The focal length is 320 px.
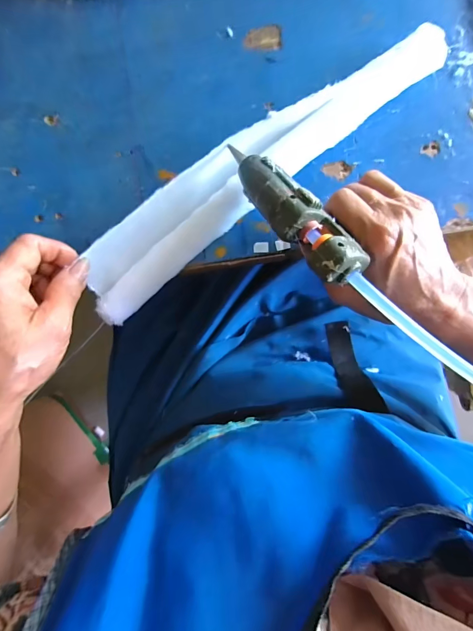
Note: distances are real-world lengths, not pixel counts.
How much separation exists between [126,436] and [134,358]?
91mm

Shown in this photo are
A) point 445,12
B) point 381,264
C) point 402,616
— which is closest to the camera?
point 402,616

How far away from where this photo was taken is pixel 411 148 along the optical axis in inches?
11.02

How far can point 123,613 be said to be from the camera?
0.459 feet

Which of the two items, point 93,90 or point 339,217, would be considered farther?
point 93,90

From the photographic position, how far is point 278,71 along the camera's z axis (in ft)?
0.879

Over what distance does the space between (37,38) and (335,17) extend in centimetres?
23.9

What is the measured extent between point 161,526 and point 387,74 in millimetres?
348

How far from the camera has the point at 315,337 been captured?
1.143 ft

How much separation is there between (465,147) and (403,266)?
167 millimetres

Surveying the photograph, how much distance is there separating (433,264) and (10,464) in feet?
1.044

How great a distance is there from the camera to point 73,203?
258 mm

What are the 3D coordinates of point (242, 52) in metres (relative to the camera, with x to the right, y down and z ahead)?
(0.005, -0.216, 0.266)

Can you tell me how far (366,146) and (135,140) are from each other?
0.631ft

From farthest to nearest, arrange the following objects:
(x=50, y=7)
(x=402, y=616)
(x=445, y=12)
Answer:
(x=445, y=12), (x=50, y=7), (x=402, y=616)

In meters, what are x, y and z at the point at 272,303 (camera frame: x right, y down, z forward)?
(0.041, -0.014, 0.363)

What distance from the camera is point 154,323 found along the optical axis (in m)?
0.416

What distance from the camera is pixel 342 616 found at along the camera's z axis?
13.6cm

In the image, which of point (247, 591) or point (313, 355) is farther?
point (313, 355)

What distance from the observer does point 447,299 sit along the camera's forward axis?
0.214 m

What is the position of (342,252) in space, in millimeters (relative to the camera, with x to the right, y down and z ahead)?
(57, -34, 175)

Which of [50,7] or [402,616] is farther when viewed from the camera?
[50,7]

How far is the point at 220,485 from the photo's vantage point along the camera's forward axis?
0.581 feet
